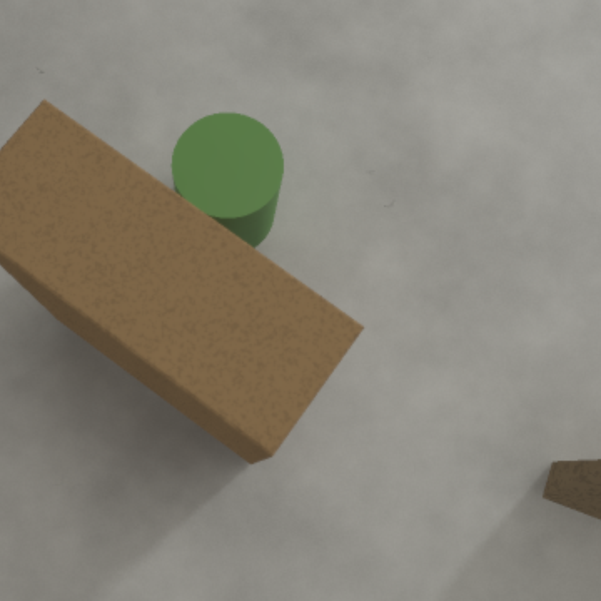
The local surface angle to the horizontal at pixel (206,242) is 0 degrees.
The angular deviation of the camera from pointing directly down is 14 degrees.
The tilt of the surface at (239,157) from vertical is 90 degrees.
